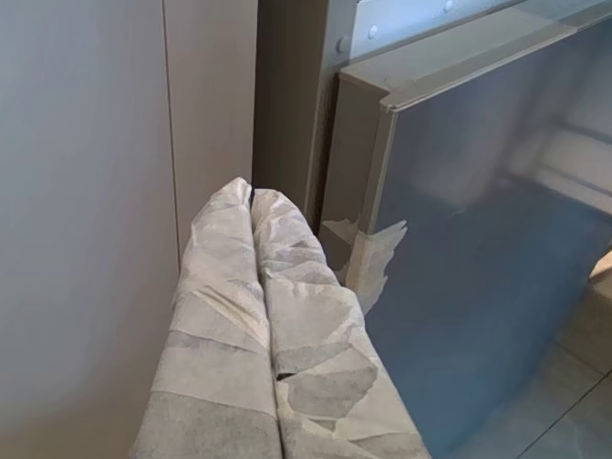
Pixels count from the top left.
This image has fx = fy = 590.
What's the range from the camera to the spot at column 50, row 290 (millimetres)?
approx. 370 millimetres
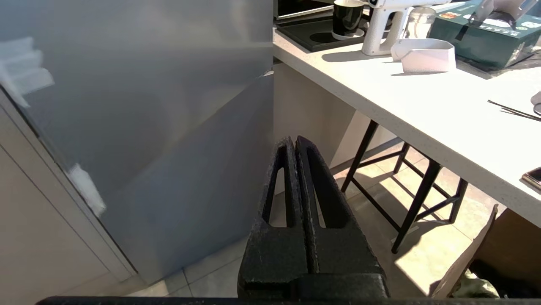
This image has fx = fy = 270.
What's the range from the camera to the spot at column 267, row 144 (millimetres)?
approx. 1030 millimetres
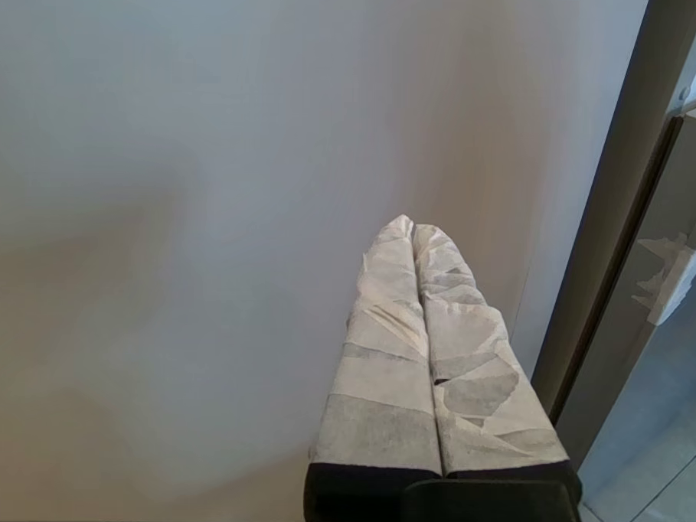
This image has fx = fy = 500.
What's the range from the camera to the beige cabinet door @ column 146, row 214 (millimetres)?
approx. 216 millimetres
